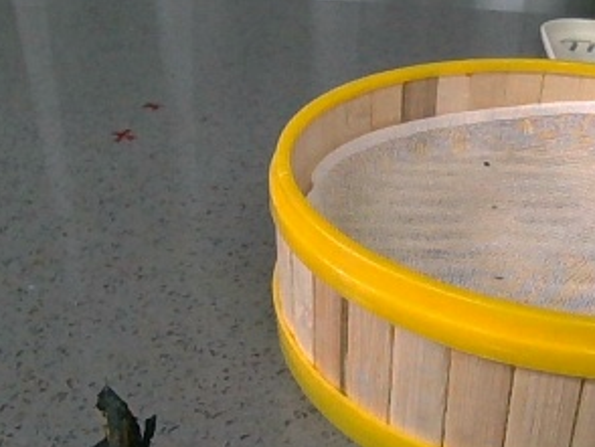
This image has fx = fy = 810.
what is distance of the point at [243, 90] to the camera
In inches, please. 21.1
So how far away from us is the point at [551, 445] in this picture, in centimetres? 20.6
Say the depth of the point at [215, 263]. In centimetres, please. 34.7
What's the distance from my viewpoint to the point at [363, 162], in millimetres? 344
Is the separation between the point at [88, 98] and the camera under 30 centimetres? nope
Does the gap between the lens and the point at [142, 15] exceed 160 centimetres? nope
